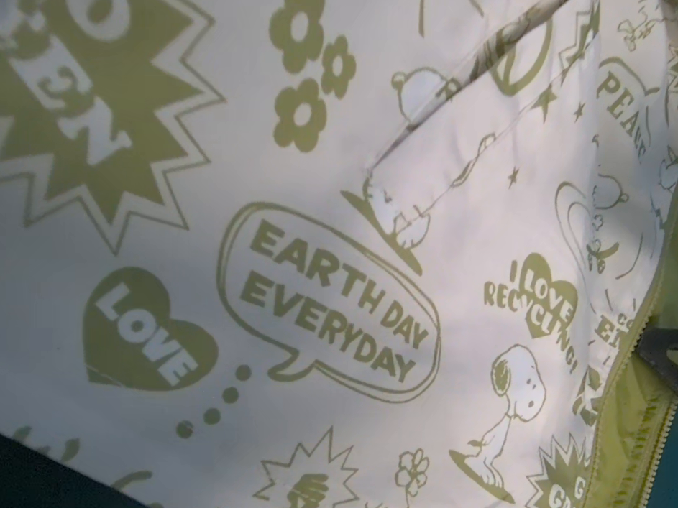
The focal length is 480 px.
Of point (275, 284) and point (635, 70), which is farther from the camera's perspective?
point (635, 70)

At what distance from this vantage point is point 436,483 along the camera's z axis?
146 millimetres

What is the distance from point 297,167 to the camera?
0.126 metres

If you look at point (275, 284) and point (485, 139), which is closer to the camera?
point (275, 284)

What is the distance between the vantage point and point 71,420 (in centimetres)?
10.7

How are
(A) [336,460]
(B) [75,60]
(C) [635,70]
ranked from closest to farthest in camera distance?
(B) [75,60]
(A) [336,460]
(C) [635,70]

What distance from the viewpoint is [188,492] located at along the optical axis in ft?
0.367

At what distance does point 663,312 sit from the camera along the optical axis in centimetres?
24.3

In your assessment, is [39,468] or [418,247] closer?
[39,468]

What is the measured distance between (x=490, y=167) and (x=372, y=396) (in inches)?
3.02

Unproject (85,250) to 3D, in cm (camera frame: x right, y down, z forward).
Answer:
(-4.8, 0.1, 10.8)

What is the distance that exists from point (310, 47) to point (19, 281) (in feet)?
0.241

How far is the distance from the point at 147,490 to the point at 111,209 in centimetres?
5.6

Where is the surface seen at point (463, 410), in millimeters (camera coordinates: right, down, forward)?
(42, 50, 154)

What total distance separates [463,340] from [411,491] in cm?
5.0

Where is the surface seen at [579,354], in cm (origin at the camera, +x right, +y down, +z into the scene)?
(10.4, 4.0, 19.1)

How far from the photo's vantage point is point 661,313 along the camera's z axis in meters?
0.240

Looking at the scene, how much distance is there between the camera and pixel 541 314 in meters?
0.178

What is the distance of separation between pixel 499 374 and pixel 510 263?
3.8 cm

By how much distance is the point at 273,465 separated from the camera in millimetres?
120

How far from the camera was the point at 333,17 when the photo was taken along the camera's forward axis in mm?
124

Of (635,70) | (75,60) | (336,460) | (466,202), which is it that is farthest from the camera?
(635,70)

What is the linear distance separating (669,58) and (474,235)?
157mm
